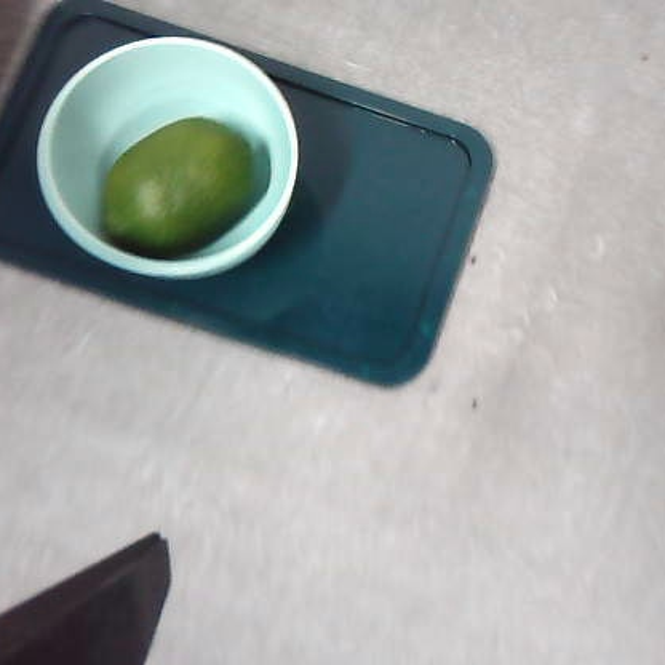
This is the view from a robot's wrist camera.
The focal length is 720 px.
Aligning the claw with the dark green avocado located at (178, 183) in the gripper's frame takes 12.3 centimetres to the left and 3.5 centimetres up.
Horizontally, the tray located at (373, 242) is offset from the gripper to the left.
